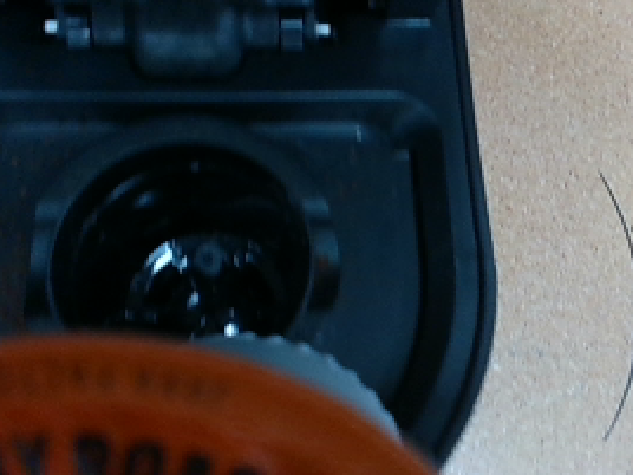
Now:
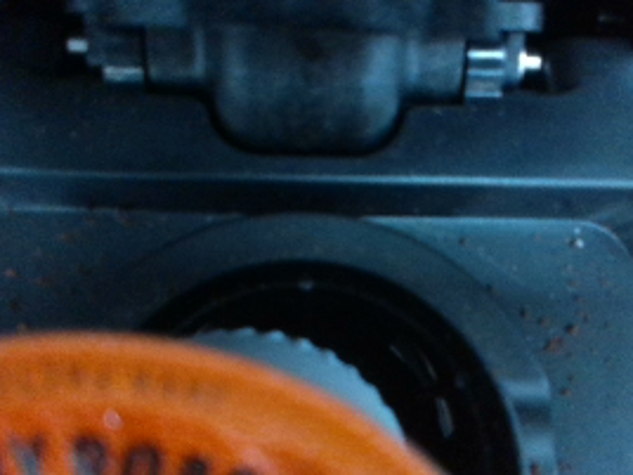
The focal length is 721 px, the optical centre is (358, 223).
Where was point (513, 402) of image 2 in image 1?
[308, 217]
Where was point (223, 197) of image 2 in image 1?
[140, 110]
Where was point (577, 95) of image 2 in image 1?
[349, 47]
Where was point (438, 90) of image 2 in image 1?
[266, 45]
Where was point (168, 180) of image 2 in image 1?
[106, 99]
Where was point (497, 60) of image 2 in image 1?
[298, 26]
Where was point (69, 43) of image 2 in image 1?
[46, 25]
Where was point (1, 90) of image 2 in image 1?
[6, 51]
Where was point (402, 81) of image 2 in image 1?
[242, 38]
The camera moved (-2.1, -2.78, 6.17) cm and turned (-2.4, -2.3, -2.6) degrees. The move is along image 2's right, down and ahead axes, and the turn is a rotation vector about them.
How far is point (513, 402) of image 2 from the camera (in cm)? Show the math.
Match in image 1: (308, 217)
Lens distortion: small
With the camera's turn undone = (308, 217) rotated by (2.4, 2.3, 2.6) degrees = (338, 185)
Disparity in y = 185 − 402 = -217 px
Pixels from centre = 185 − 223 = -38 px
Depth = (focal length × move down − pixels from centre × move ahead) / disparity = (721 × (-2.78) − (-38) × 6.17) / (-217) = (-2004.38 − (-234.46)) / (-217) = -1769.92 / (-217) = 8.2 cm
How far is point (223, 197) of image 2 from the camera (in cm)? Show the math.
Match in image 1: (140, 110)
Lens distortion: small
With the camera's turn undone = (140, 110) rotated by (2.4, 2.3, 2.6) degrees = (176, 71)
Disparity in y = 71 − 197 = -126 px
Pixels from centre = 71 − 223 = -152 px
Depth = (focal length × move down − pixels from centre × move ahead) / disparity = (721 × (-2.78) − (-152) × 6.17) / (-126) = (-2004.38 − (-937.84)) / (-126) = -1066.54 / (-126) = 8.5 cm
